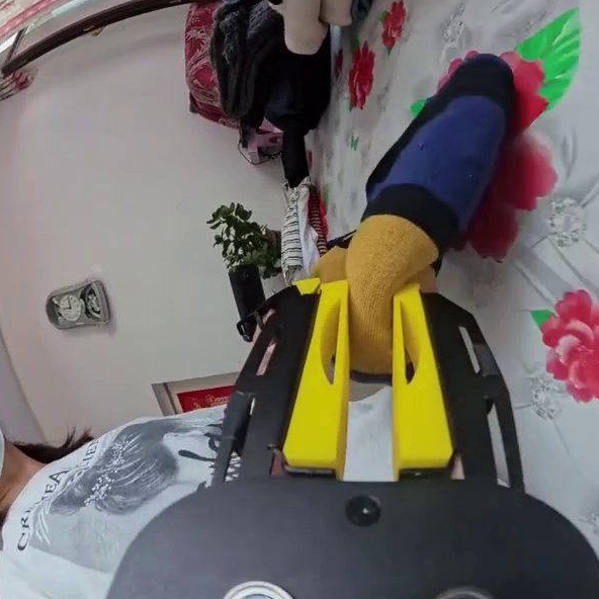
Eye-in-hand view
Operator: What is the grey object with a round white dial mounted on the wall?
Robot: A wall clock
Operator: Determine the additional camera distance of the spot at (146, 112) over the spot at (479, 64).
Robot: 139 centimeters
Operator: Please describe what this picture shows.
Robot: A gripper holds a sock with mustard, navy and black sections above a white floral-patterned surface, with a person in a printed white shirt, a wall and a plant also in view.
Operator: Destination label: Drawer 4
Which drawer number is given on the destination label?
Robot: The destination label gives drawer number 4.
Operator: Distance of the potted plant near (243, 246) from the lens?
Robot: 139 centimeters
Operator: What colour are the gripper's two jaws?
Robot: Bright yellow
